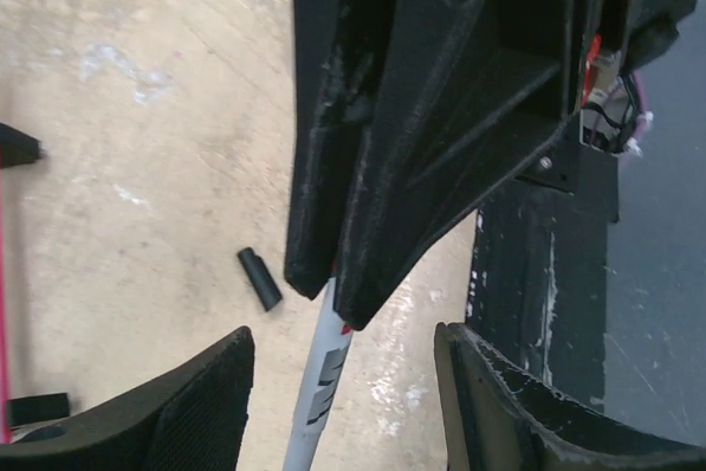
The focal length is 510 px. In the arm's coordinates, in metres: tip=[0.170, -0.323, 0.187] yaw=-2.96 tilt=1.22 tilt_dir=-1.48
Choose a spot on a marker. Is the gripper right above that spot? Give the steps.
Marker: pixel (332, 336)
Spot straight below the gripper: (353, 332)
Offset right in the image ≈ -0.008 m
Offset up in the image ≈ -0.005 m
Image right, in the arm's axes = (cos(yaw), sin(yaw)) = (cos(-2.96), sin(-2.96)) = (-0.984, -0.181)
Image up, in the arm's axes = (-sin(yaw), cos(yaw)) = (0.181, -0.984)
Move = offset right × image right + offset up × image up = -0.008 × (-0.984, -0.181) + (-0.005) × (0.181, -0.984) = (0.007, 0.006) m
Target = tip + move = (0.170, -0.323) + (0.007, 0.006) = (0.177, -0.317) m
Distance to move = √(0.007² + 0.006²) = 0.009 m
Lined up (within 0.02 m)? 0.009 < 0.02, so yes
